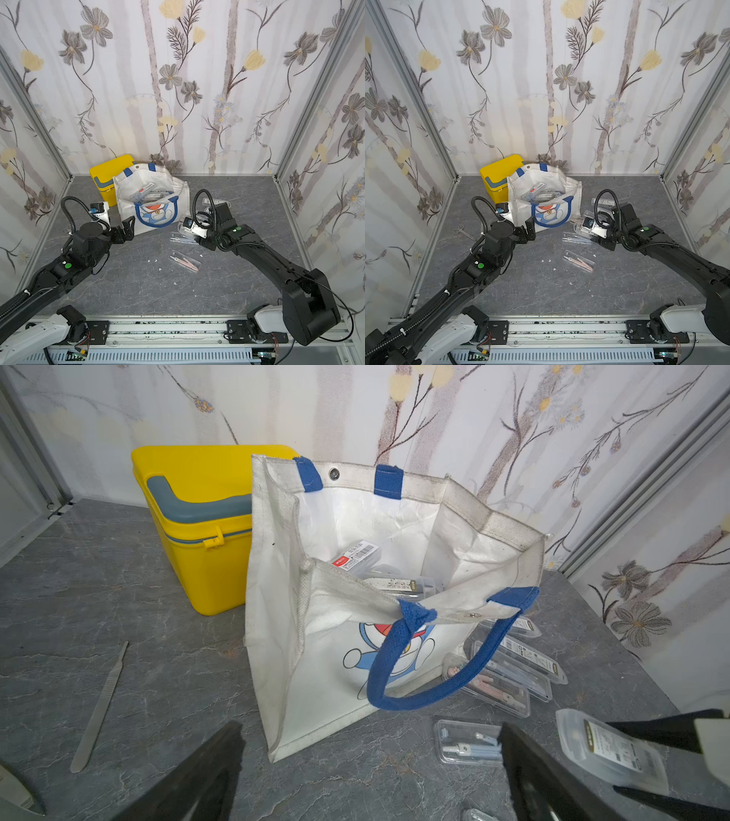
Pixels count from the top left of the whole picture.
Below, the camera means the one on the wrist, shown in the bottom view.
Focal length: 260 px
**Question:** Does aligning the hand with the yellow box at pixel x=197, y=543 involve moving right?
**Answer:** no

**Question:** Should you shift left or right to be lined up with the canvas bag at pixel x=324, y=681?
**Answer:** left

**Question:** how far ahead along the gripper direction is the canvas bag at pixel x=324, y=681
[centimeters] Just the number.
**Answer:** 12.7

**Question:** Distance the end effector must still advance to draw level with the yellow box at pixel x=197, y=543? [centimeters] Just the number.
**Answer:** 19.2

